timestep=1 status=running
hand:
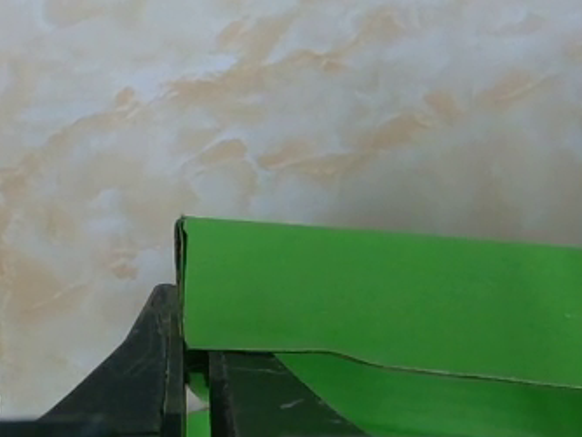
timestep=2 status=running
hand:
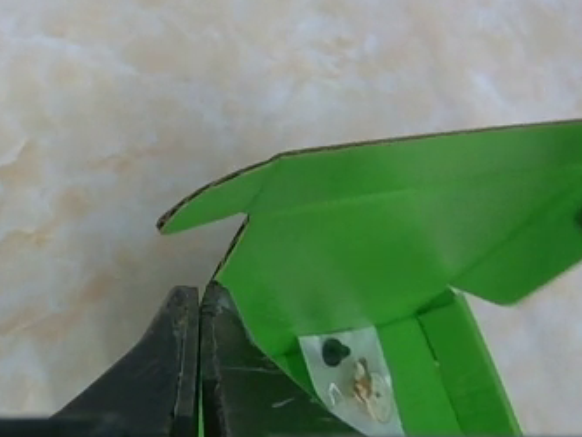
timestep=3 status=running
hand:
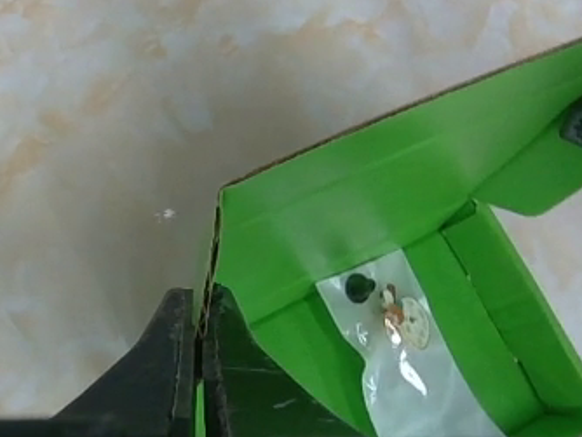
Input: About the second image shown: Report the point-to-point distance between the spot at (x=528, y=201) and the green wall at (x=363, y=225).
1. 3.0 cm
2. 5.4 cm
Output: 2.
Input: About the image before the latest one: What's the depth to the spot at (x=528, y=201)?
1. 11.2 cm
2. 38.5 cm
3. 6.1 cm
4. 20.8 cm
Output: 4.
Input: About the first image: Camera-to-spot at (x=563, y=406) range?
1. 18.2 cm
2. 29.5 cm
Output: 1.
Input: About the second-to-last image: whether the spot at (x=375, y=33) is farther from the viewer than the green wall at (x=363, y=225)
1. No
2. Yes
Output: 2.
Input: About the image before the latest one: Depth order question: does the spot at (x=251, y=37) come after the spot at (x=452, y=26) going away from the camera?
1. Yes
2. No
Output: 2.
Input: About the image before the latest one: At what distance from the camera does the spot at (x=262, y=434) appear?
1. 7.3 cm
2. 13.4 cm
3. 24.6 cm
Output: 1.
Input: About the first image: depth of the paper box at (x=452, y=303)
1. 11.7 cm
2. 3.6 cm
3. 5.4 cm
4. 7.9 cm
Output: 1.
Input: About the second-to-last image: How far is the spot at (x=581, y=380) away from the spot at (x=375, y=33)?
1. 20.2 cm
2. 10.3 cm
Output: 1.
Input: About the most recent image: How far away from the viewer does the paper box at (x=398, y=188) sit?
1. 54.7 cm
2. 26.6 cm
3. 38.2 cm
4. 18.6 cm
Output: 4.
